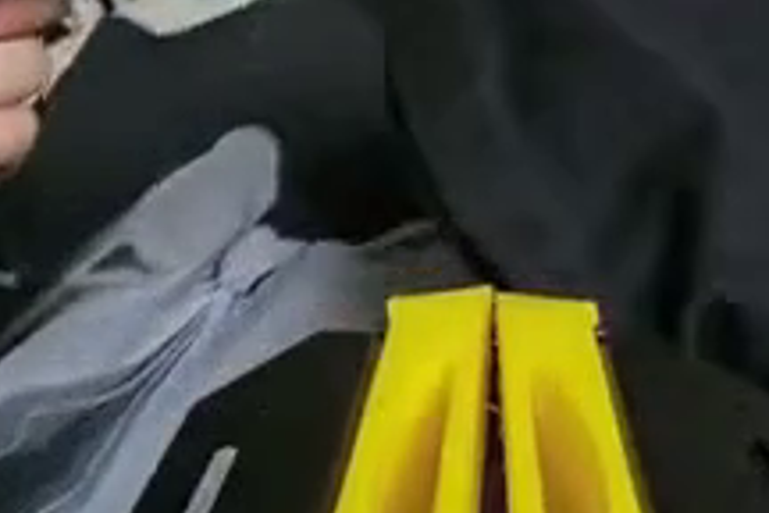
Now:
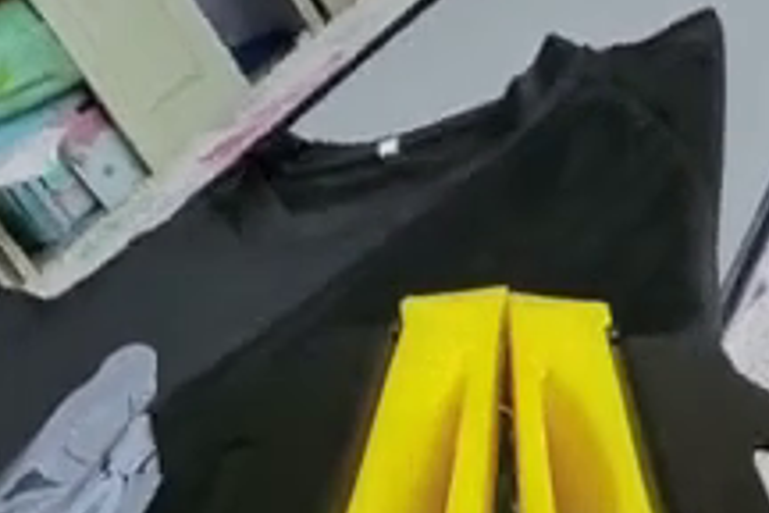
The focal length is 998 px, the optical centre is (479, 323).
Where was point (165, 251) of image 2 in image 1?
[291, 20]
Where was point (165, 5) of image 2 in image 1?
out of view
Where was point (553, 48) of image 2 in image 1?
out of view
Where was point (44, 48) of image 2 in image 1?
out of view
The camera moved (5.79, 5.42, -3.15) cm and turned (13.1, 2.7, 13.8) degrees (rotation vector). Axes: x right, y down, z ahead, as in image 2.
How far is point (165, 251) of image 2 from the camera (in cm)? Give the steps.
Match in image 1: (291, 20)
Lens distortion: too large to triangulate
Depth ≈ 87.2 cm
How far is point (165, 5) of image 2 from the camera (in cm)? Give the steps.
Match in image 1: out of view, so can't triangulate
Depth ≈ 388.7 cm
